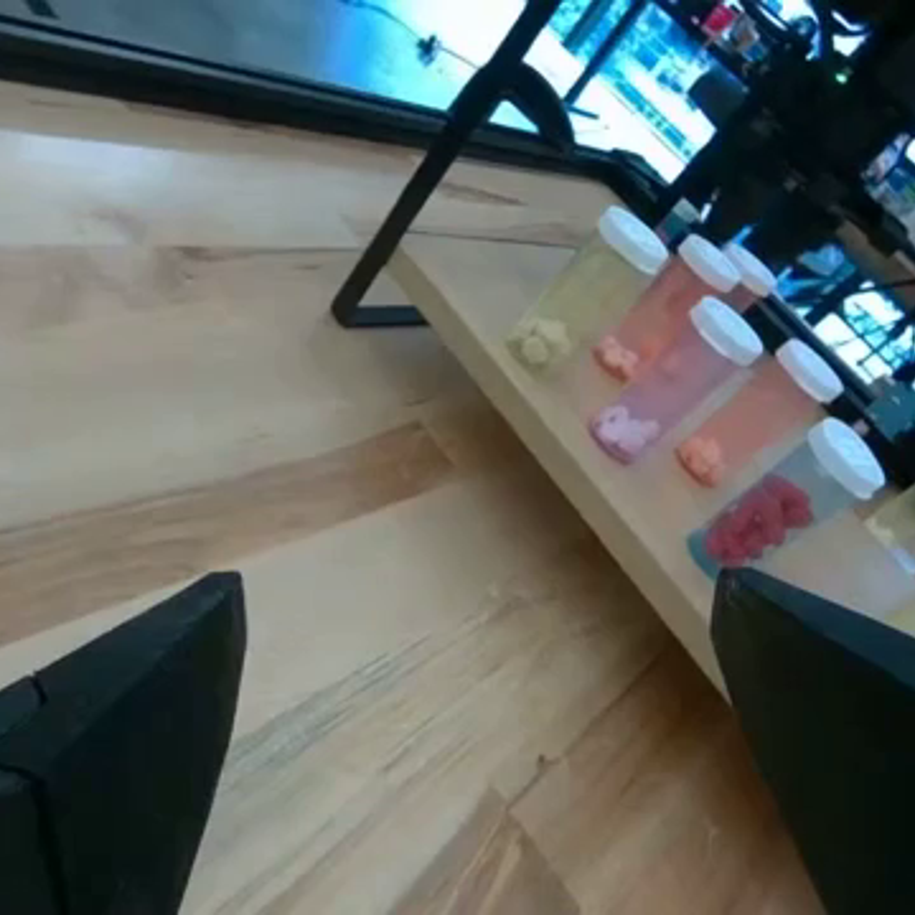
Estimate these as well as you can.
1. To be centred horizontally in the shot, must the white cap at (x=840, y=448) move to the right or to the left?
left
2. To move the white cap at (x=840, y=448) onto the spot where the pink bottle at (x=715, y=352) is, which way and how far in camera left/right, up/down and forward/back? [cm] Count right and up and forward as positive.
-3.4, 3.2, 1.5
